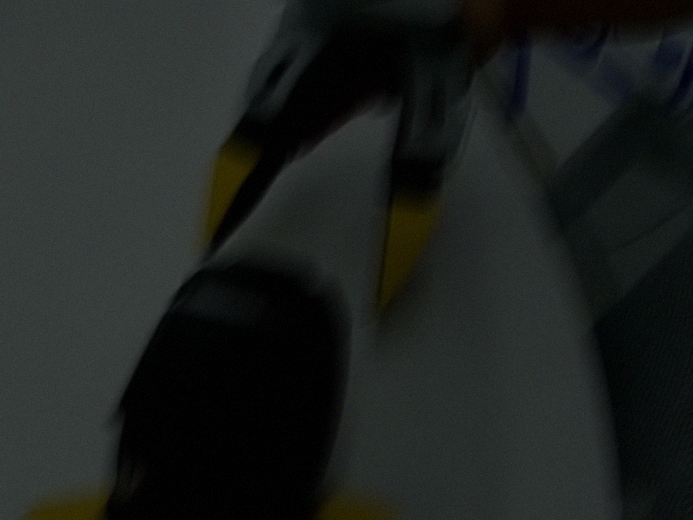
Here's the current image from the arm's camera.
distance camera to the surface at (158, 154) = 273 mm
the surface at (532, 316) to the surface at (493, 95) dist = 3435 mm
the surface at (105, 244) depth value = 204 mm
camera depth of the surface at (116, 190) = 236 mm
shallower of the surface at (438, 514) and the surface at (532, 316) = the surface at (438, 514)
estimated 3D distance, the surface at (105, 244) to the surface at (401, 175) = 149 mm
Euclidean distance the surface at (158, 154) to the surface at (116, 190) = 49 mm
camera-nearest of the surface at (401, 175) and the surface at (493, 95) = the surface at (401, 175)
